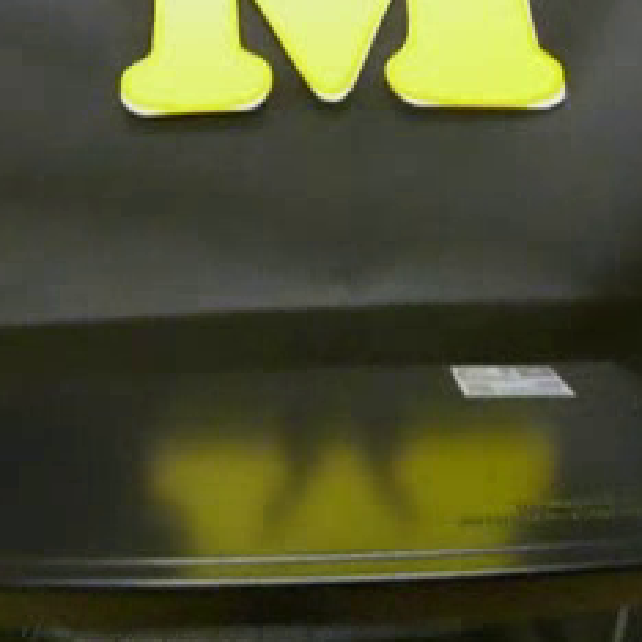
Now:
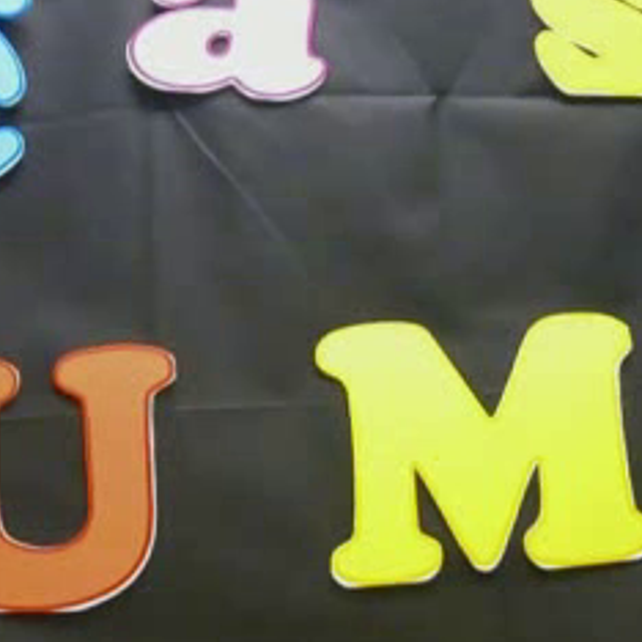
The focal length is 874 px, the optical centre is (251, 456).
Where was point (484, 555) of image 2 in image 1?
[329, 81]
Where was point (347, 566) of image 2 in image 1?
[142, 88]
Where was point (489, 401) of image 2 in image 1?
out of view
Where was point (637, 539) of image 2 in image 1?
[542, 84]
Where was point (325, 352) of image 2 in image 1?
out of view
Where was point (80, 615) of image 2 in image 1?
out of view
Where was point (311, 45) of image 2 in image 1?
out of view
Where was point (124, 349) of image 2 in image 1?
out of view
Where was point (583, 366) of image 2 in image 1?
out of view
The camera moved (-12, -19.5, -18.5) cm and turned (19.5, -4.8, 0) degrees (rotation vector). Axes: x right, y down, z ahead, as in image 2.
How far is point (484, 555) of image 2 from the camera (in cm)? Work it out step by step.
In image 1: (329, 81)
Lens distortion: too large to triangulate
Depth by eye ≈ 80.8 cm
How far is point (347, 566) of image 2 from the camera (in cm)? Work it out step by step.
In image 1: (142, 88)
Lens distortion: too large to triangulate
Depth by eye ≈ 81.2 cm
